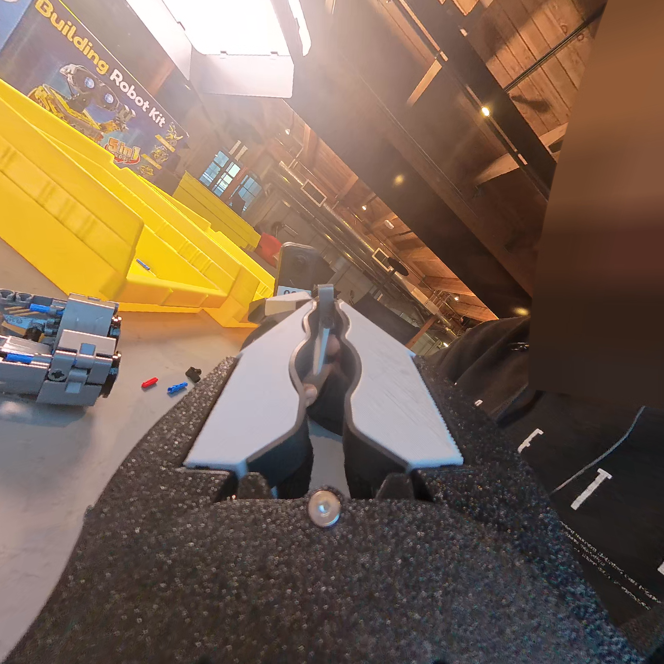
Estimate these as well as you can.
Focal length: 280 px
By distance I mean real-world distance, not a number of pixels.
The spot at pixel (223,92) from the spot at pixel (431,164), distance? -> About 3.785 metres.
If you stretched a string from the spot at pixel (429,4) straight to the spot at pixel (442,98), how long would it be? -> About 0.937 metres.
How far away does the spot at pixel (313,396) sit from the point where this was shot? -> About 0.288 metres.
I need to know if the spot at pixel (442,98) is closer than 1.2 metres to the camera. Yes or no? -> No.
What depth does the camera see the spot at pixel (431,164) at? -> About 3.614 metres.
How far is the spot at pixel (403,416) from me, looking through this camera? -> About 0.075 metres.
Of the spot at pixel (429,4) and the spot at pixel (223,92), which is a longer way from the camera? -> The spot at pixel (429,4).
